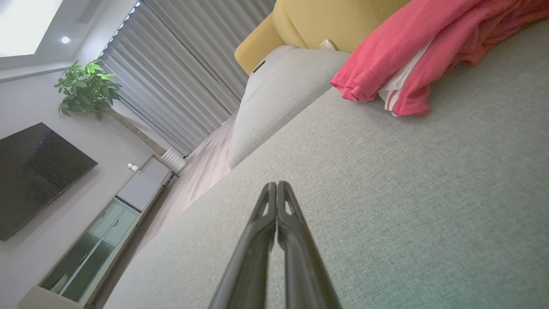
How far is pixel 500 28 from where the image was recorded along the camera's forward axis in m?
0.188

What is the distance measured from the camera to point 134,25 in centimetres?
311.4

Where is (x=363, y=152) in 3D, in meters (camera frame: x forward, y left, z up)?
(0.224, -0.094, 0.020)

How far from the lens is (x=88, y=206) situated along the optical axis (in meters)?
2.256

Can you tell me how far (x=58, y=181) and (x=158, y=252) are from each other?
8.347 ft

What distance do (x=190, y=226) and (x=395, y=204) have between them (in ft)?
1.192

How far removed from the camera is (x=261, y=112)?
0.743 metres

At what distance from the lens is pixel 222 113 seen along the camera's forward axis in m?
3.866

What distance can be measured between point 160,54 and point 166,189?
2.153 meters

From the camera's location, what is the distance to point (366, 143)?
0.751ft

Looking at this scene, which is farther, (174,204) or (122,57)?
(122,57)

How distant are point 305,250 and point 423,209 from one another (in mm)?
131

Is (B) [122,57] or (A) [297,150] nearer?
(A) [297,150]

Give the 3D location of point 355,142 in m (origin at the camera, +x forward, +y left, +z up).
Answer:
(0.242, -0.092, 0.033)

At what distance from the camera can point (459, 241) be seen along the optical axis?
128 millimetres

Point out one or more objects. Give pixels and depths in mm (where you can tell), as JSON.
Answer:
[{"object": "TV", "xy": [34, 171]}, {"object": "potted plant", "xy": [86, 87], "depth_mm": 2630}]

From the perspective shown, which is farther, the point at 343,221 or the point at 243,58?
the point at 243,58

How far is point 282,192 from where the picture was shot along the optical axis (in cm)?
9.3
